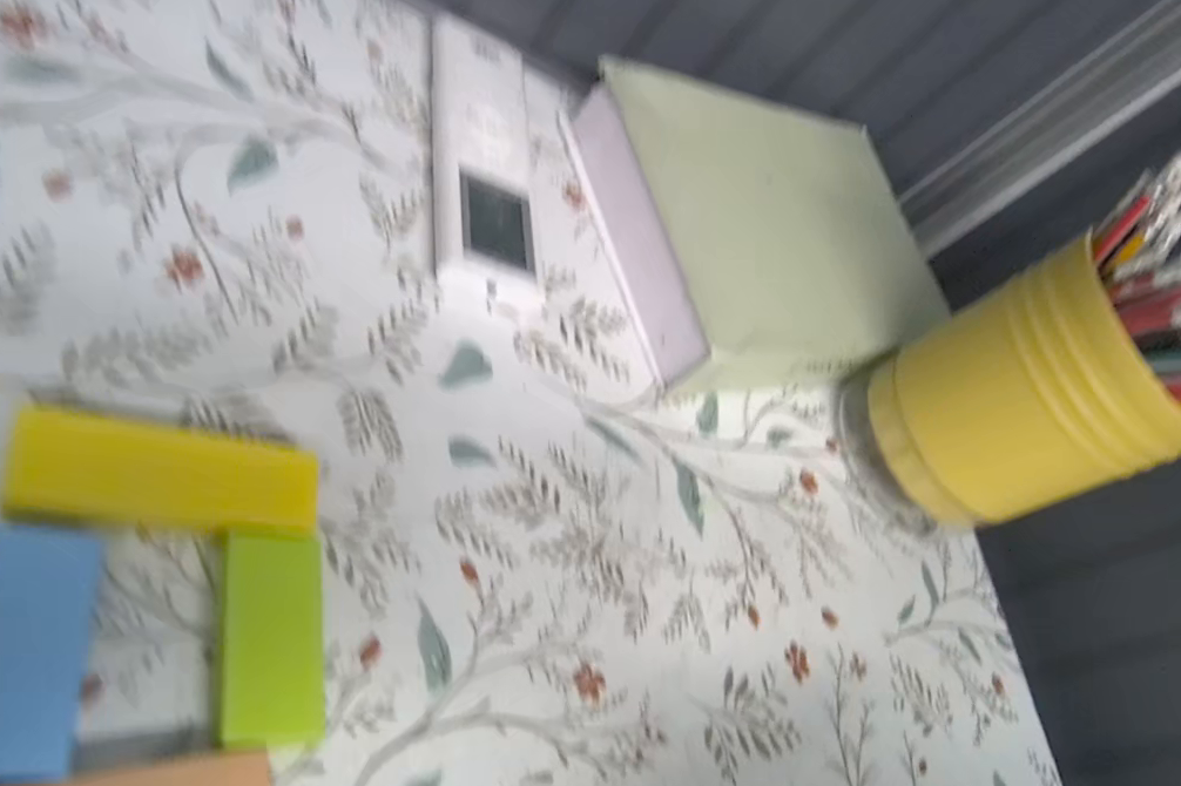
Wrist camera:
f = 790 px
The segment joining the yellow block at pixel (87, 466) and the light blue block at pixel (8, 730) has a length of 7.0 centimetres.
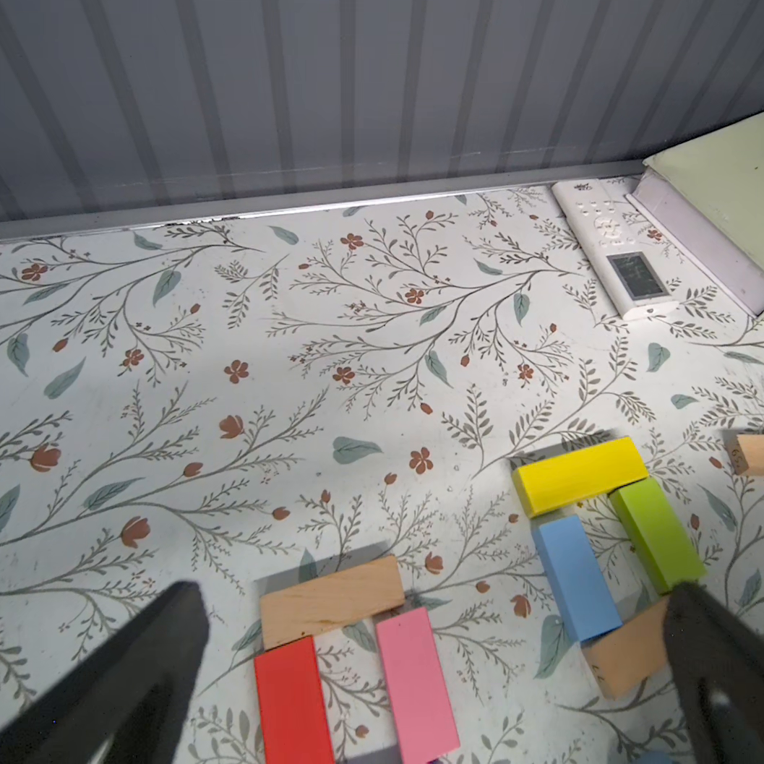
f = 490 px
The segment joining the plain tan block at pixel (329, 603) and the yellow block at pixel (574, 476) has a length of 16.8 centimetres.
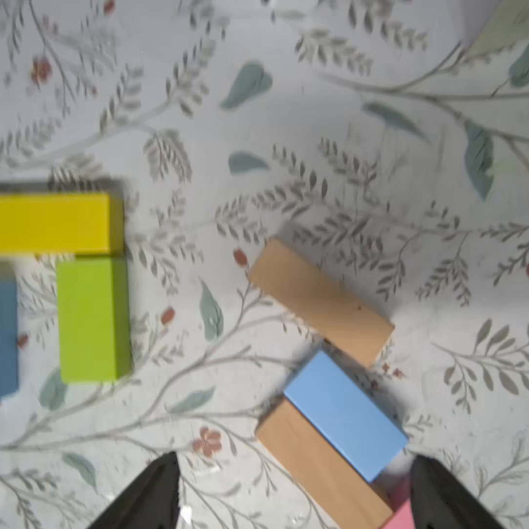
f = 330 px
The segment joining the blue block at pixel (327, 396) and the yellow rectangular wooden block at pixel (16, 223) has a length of 18.2 centimetres.
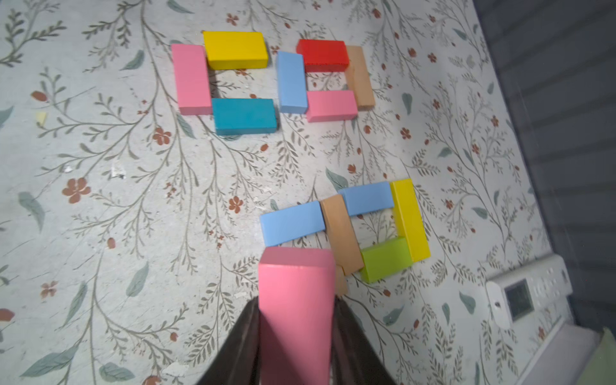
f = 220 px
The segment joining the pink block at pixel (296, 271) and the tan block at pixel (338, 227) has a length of 15.2 centimetres.
